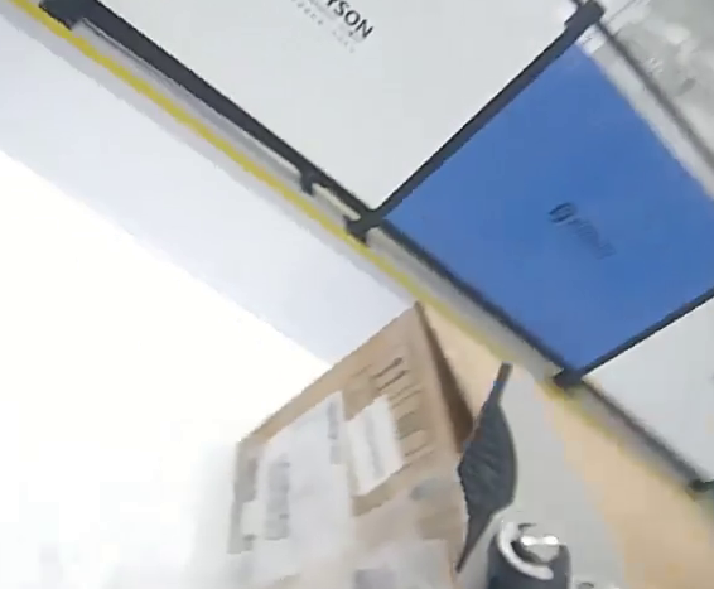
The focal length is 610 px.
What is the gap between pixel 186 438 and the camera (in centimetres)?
38.2

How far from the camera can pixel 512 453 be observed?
0.11 metres

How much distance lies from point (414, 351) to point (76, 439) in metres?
0.20

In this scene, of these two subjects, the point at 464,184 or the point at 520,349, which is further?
the point at 520,349

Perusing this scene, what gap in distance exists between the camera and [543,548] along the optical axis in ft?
0.29

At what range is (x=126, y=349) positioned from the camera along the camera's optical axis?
390mm

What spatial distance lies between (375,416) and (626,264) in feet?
10.21

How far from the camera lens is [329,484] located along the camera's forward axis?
0.33 metres

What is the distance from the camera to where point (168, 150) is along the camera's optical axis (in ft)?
6.83

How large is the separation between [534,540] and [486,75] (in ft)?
8.69

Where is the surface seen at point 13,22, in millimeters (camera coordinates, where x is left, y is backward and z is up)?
(1116, -1841, 926)

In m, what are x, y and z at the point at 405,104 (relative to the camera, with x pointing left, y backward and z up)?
(-0.180, -2.574, 0.751)

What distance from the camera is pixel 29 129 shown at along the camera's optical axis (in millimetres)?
1559

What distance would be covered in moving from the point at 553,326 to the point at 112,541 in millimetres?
3299

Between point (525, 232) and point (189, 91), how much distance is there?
1.62m

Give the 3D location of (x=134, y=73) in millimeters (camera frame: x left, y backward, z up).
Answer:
(838, -2254, 863)

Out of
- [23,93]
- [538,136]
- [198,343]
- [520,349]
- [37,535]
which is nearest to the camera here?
[37,535]

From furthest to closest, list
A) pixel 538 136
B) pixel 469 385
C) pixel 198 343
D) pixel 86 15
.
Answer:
pixel 538 136, pixel 86 15, pixel 198 343, pixel 469 385

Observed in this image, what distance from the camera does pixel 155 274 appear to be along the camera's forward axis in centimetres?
46.6

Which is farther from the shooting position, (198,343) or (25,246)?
(198,343)

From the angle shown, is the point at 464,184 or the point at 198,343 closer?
the point at 198,343

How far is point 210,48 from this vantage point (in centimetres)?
229.8

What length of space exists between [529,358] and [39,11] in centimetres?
279.4
